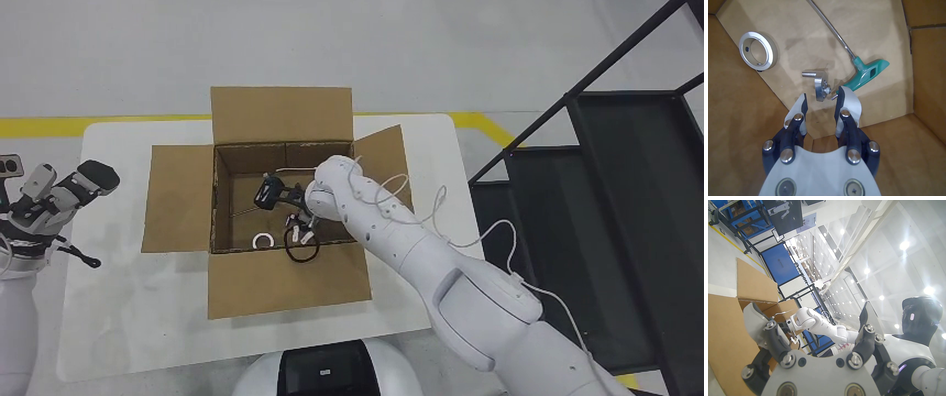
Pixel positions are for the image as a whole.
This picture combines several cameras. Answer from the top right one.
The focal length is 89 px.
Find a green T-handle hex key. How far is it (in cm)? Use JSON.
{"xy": [867, 71], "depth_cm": 11.5}
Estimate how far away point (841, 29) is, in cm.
10.6
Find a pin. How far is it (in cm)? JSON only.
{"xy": [820, 84], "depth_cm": 11.8}
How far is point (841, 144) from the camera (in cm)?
7.4
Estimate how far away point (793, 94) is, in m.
0.159
